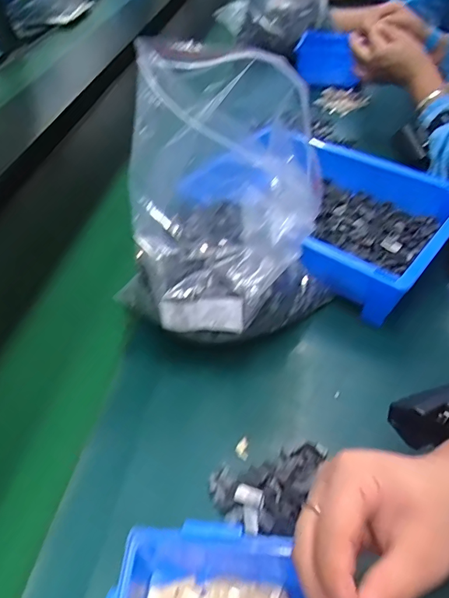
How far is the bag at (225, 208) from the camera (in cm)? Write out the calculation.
Endpoints: (217, 45), (217, 343)
Physical size: about 27.6 cm
Size in pixels = 343 - 45 = 298 px
Focal length: about 460 px
Depth = focal length * physical size / size in pixels = 460 * 27.6 / 298 = 42.6 cm
